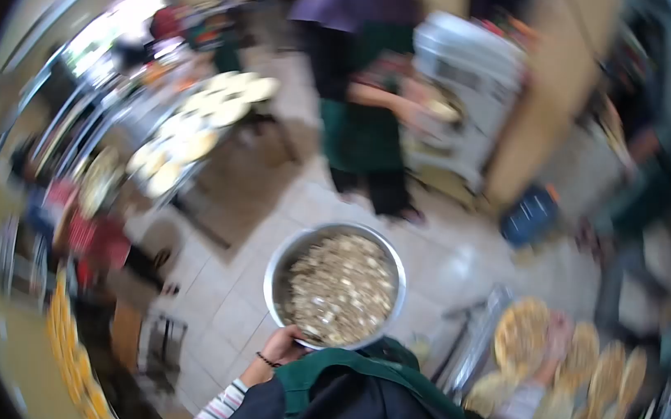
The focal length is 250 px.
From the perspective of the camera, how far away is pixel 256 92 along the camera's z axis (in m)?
1.209

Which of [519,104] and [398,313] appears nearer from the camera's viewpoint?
[398,313]

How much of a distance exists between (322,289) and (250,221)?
1.173 metres

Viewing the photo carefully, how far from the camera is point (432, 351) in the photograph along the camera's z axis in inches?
43.53

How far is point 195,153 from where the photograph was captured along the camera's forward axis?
1.044 m

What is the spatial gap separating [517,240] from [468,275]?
35.5cm

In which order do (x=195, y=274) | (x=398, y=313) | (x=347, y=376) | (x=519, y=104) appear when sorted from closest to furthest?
(x=347, y=376) < (x=398, y=313) < (x=519, y=104) < (x=195, y=274)

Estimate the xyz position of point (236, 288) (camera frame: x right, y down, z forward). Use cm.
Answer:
(-60.6, 47.9, 140.6)

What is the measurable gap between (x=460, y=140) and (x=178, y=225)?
78.51 inches

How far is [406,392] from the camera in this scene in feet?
0.697

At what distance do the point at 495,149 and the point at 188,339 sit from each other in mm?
2054

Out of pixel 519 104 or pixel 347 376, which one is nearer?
pixel 347 376

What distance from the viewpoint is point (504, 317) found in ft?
1.588

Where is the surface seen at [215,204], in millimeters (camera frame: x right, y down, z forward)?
(-851, -35, 1641)

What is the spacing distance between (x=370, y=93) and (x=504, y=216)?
3.511 feet

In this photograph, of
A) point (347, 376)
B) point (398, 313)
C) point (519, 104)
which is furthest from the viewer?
point (519, 104)

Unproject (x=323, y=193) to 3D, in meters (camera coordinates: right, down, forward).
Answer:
(-0.075, -0.101, 1.567)

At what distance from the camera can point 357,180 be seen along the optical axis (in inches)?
50.45

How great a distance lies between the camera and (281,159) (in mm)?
1570

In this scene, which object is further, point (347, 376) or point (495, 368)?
point (495, 368)

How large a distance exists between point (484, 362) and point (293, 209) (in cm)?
132.1

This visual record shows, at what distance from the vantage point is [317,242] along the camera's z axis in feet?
1.779

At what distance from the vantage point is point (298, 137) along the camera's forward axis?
1545 mm
